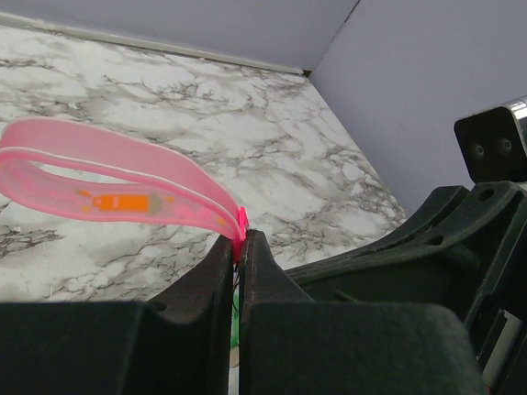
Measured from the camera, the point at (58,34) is 502 mm away.
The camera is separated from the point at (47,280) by 303 mm.
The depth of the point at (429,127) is 662 mm.
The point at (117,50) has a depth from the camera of 546 mm.
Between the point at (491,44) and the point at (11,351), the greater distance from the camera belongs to the point at (491,44).
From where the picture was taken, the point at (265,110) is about 642 mm away.
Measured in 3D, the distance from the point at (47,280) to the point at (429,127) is 639 mm.
